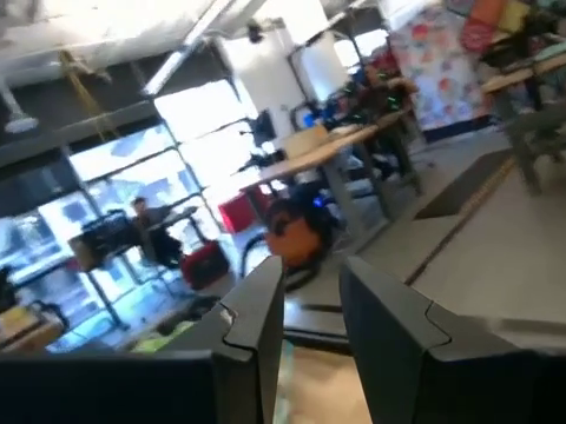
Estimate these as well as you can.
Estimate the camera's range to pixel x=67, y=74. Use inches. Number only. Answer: 187.7
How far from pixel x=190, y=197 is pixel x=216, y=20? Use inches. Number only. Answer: 88.5
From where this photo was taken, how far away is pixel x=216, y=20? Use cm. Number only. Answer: 474.9
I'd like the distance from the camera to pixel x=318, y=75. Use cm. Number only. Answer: 489.2
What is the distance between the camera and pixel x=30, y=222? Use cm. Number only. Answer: 440.2
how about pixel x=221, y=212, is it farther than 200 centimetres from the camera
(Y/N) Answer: Y
